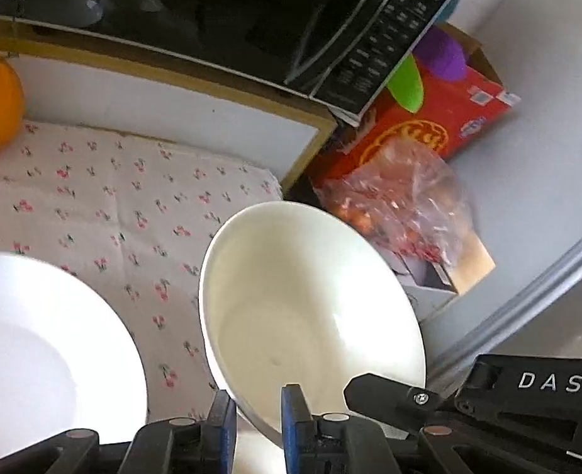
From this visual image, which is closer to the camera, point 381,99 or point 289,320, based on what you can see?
point 289,320

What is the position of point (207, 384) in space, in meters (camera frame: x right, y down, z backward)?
(-0.062, 0.111, -0.336)

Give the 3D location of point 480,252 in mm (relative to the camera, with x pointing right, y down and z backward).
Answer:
(352, 22, -819)

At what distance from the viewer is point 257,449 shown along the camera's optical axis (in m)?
0.300

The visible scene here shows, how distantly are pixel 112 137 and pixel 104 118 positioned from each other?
0.029 m

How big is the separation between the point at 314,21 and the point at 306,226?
30.8cm

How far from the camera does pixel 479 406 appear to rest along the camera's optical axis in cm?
12.6

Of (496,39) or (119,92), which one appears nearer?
(119,92)

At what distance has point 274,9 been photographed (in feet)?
1.359

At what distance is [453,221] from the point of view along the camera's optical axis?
726mm

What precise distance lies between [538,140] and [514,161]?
2.40 inches

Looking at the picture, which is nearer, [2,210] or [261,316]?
[261,316]

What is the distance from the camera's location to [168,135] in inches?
20.77

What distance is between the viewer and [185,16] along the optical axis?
386 mm

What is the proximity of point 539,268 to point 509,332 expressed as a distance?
125 mm

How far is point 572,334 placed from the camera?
0.970m

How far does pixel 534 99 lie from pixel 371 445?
0.848 metres

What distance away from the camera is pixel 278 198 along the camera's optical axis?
54.7 centimetres

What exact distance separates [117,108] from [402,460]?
480 mm

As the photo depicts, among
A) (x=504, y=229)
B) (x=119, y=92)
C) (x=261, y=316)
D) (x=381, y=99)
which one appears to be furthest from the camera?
(x=504, y=229)

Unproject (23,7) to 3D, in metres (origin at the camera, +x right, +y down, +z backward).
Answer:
(-0.219, -0.202, -0.314)

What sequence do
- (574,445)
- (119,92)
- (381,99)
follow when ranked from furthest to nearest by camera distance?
(381,99) → (119,92) → (574,445)

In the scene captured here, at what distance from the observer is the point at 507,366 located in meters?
0.126
